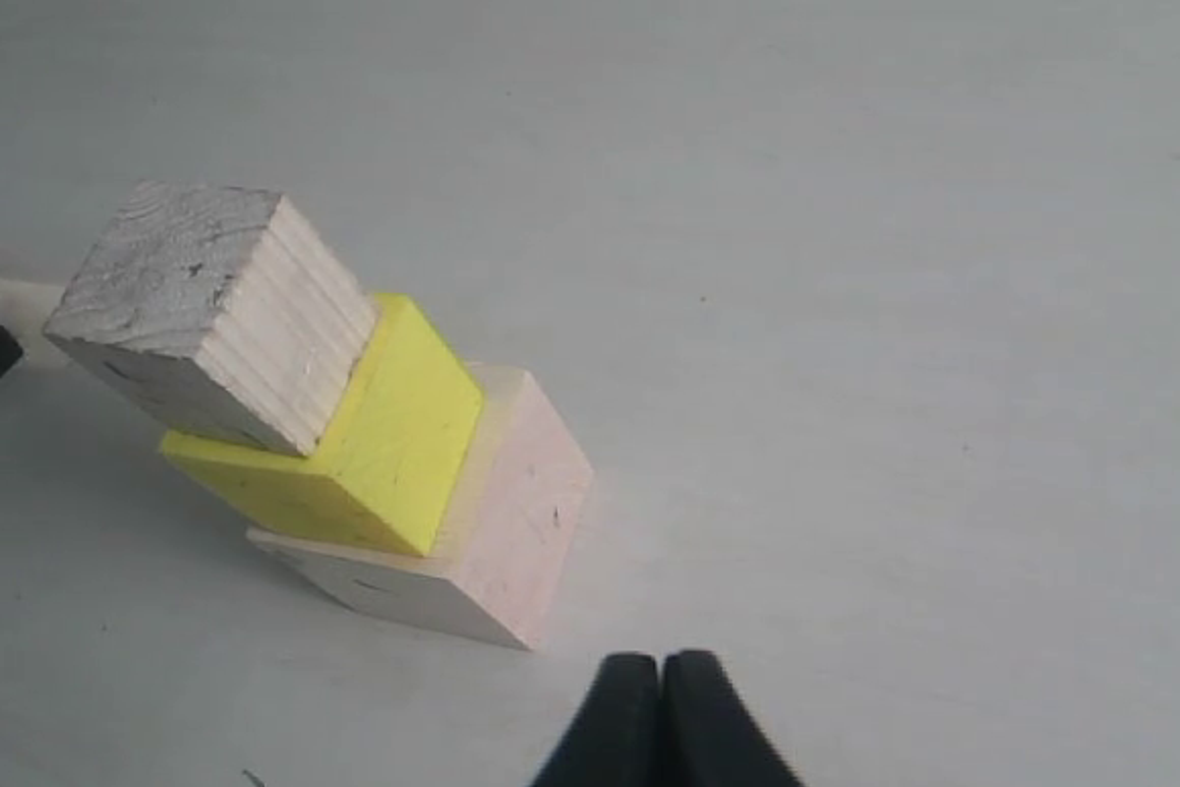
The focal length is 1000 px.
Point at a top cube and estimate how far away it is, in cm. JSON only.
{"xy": [210, 306], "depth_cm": 23.6}
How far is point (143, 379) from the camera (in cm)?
25.3
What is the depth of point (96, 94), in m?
0.643
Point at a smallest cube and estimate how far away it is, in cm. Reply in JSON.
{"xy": [485, 580], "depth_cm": 33.9}
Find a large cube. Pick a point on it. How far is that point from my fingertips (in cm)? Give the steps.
Where the fingertips would meet: pixel (661, 728), depth ≈ 12.0 cm
Large cube: pixel (377, 478), depth ≈ 29.0 cm
Forward = object depth - fingertip depth = 29.0 - 12.0 = 17.0 cm
Right of the fingertips ≈ -8.0 cm
Down from the fingertips ≈ -2.5 cm
Straight-line distance = sqrt(forward^2 + right^2 + down^2) = sqrt(17.0^2 + (-8.0)^2 + (-2.5)^2) = 19.0 cm
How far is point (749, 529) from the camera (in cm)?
38.9
